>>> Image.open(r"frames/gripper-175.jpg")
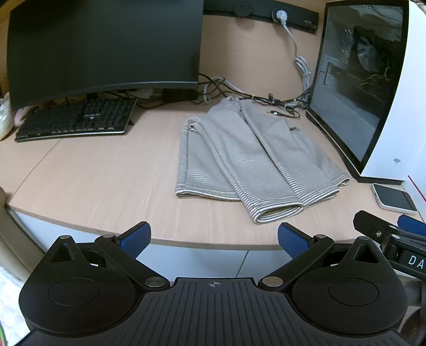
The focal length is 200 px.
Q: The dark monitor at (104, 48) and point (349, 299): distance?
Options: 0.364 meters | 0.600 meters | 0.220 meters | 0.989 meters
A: 0.600 meters
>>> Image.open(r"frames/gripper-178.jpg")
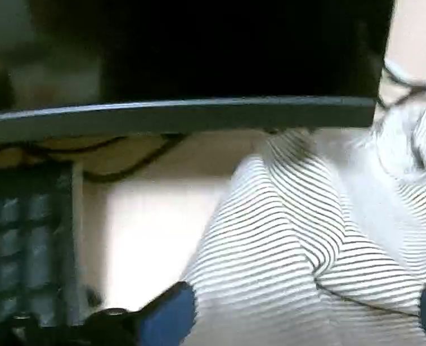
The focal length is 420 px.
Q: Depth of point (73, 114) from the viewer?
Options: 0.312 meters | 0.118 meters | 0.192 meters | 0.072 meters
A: 0.192 meters
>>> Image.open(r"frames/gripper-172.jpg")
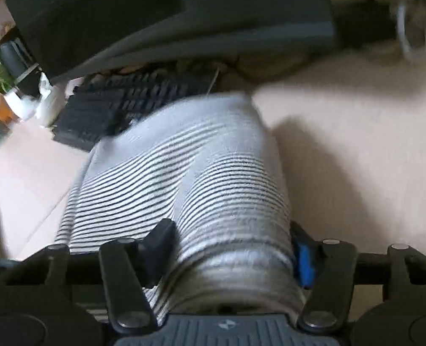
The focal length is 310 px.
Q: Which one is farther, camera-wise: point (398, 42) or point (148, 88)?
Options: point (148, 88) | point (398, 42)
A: point (148, 88)
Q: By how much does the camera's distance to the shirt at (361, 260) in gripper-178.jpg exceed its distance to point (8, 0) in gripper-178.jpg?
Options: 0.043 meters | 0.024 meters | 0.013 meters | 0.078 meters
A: 0.078 meters
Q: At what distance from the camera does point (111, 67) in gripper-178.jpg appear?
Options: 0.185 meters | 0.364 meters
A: 0.185 meters
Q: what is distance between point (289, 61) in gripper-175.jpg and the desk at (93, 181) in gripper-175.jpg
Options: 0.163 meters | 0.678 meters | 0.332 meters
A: 0.678 meters
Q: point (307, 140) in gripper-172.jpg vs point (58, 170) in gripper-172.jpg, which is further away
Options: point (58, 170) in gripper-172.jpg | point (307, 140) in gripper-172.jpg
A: point (58, 170) in gripper-172.jpg
